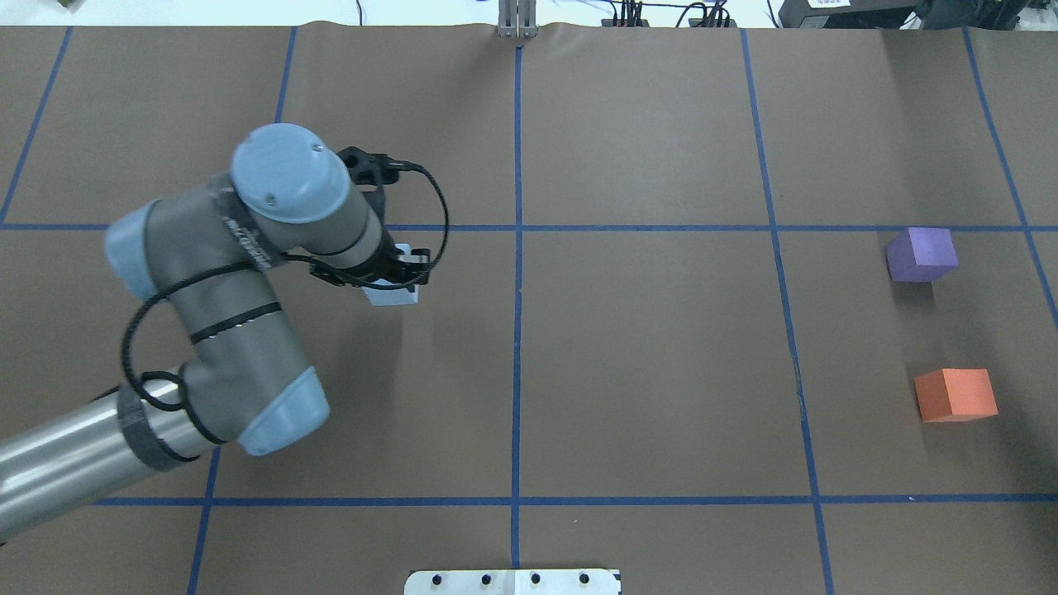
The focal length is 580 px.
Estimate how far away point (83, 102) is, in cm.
97.6
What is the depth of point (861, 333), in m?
0.847
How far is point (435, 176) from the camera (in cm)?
92.2
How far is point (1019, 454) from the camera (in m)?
0.790
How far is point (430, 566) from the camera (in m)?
0.726
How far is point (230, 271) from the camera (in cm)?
45.8
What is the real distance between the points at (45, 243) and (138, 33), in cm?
41.6
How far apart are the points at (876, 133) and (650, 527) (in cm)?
75.0
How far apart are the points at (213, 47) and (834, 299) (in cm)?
111.8
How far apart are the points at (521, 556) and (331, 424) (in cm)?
30.8
